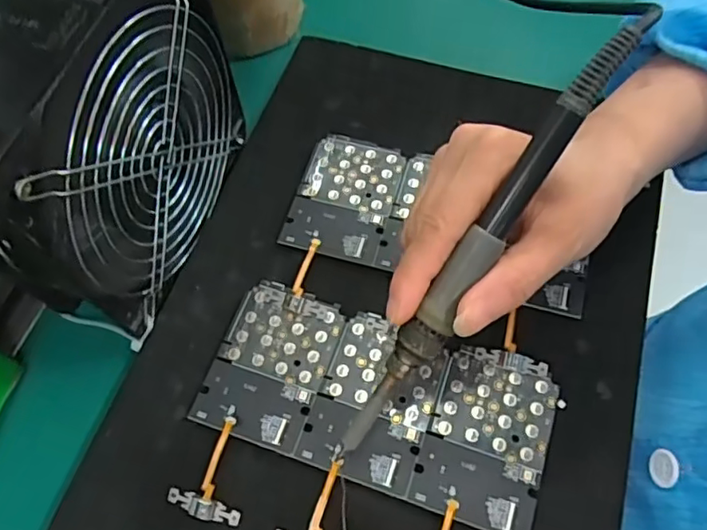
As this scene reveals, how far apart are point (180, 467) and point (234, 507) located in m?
0.03

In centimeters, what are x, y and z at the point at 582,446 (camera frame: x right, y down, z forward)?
(10.8, 8.6, 27.0)

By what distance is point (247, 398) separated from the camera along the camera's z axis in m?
0.28

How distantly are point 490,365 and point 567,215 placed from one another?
0.09m

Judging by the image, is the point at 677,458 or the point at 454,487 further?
the point at 677,458

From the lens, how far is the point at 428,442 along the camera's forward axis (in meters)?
0.27

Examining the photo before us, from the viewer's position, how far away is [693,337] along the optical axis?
37.4 cm

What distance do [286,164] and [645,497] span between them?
28.3 centimetres

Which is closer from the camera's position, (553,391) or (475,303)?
(475,303)

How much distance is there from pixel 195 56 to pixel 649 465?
32.7 centimetres

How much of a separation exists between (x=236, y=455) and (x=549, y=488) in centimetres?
14.6

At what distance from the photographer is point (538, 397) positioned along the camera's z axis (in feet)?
0.91

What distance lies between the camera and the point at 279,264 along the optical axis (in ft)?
1.06

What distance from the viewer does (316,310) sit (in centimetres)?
30.1

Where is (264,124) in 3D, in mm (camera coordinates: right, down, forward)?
(-56, -89, 364)

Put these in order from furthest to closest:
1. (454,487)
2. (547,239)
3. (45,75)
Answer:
(454,487) → (547,239) → (45,75)

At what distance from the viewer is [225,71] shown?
310 mm

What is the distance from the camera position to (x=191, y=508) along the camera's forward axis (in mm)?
263

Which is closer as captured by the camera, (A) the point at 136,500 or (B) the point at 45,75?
(B) the point at 45,75

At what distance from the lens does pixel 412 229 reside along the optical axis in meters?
0.25

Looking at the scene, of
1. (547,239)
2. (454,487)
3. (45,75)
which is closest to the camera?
(45,75)

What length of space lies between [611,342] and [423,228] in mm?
134

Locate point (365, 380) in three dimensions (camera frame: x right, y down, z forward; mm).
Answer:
(6, 58, 287)
